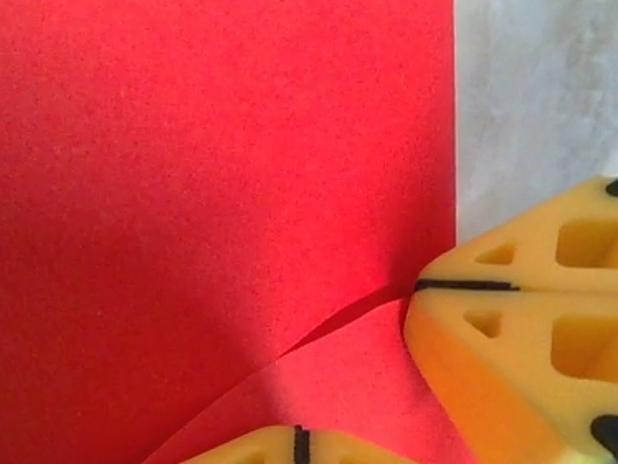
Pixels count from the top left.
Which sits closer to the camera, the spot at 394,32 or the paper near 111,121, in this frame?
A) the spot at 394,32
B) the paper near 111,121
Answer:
B)
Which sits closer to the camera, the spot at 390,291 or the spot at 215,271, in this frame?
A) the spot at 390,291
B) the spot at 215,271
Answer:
B)
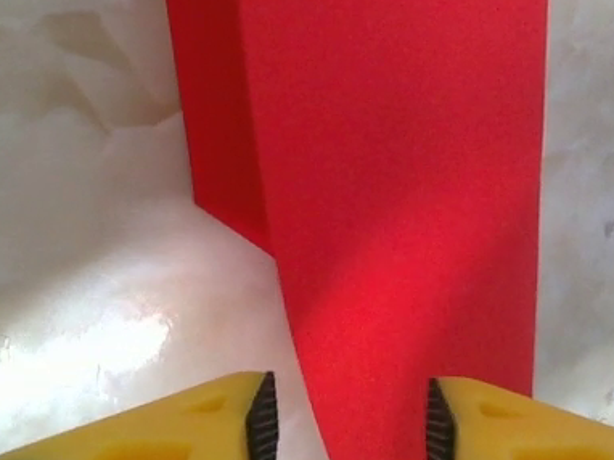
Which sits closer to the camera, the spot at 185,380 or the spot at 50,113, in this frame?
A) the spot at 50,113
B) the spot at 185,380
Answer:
A)
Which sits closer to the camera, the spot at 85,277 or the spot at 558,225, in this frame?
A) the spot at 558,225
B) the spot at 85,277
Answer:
B)
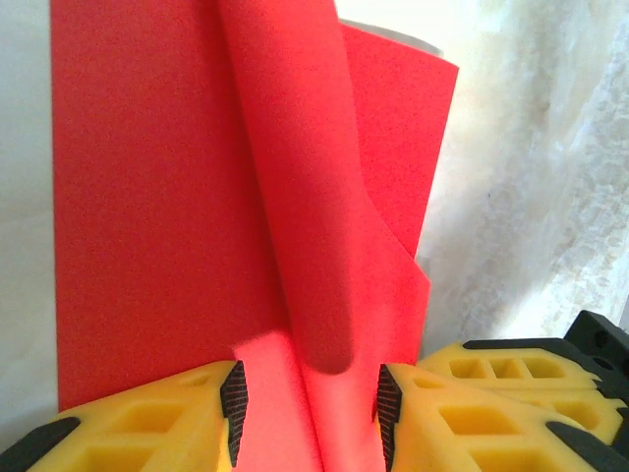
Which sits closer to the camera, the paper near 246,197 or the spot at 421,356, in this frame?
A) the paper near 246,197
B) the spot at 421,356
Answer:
A)
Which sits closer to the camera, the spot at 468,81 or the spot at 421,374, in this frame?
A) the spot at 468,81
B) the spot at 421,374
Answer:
B)
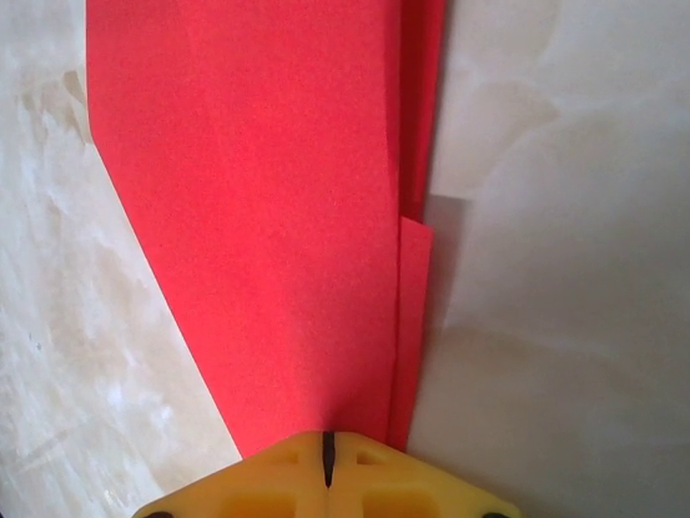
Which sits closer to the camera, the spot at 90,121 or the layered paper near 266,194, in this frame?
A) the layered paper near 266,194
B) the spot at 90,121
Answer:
A)
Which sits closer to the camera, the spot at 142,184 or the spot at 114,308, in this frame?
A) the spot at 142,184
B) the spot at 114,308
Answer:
A)
